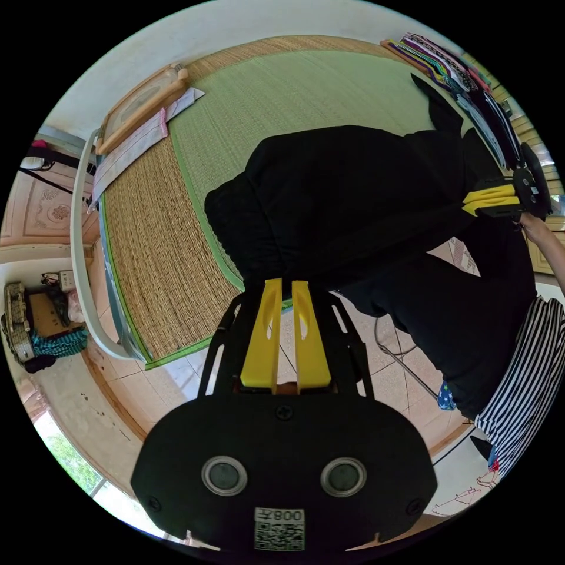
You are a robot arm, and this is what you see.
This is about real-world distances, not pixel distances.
| distance between the spot at pixel (190, 325) and the spot at pixel (216, 282) | 4.5 in. |
| distance between the spot at pixel (228, 163) and the spot at pixel (189, 233) | 6.7 in. |
| distance between the spot at pixel (404, 339) and the spot at pixel (291, 425) | 57.2 in. |
